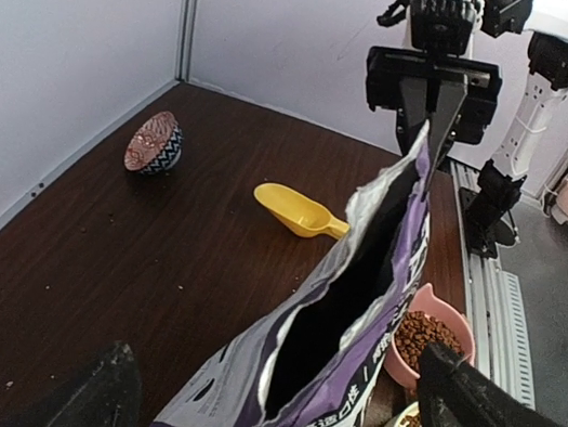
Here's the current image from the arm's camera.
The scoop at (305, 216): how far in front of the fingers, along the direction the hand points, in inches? Still 16.0 in.
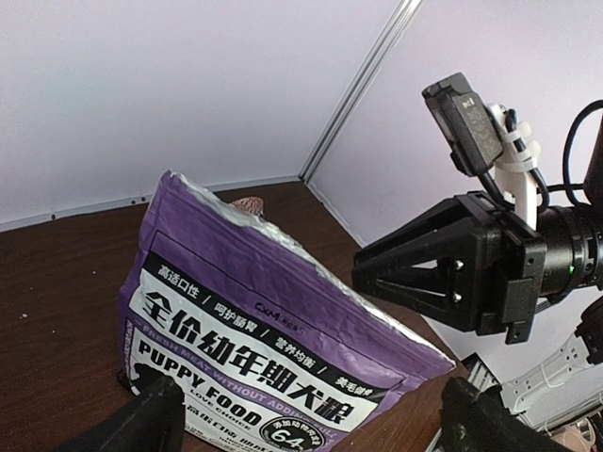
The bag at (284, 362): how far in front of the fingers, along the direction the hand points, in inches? Still 4.2 in.
